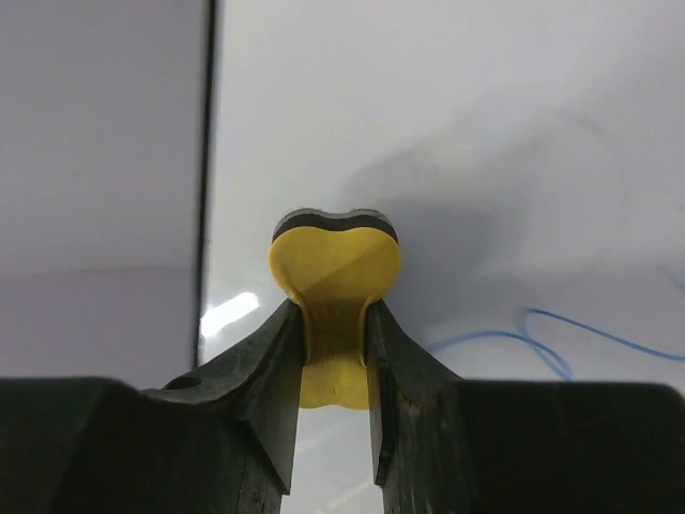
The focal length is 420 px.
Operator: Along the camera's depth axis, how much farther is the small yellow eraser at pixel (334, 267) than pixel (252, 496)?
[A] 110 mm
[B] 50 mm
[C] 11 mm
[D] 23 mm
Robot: B
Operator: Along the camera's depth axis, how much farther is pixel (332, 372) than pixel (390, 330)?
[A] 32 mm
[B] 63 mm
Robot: A
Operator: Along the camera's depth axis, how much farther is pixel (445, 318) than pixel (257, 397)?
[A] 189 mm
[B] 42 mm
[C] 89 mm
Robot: C
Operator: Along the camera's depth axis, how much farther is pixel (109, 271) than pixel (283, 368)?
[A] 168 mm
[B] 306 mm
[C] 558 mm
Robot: C
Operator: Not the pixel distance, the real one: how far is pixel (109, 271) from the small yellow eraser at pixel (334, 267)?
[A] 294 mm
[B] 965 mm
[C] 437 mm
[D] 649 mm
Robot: D
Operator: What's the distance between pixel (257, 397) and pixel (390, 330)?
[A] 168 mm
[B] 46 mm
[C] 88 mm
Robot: B
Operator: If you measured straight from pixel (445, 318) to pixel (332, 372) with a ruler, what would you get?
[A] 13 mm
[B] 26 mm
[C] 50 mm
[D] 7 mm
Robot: C
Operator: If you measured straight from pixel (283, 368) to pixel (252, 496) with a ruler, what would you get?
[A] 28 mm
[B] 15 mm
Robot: A
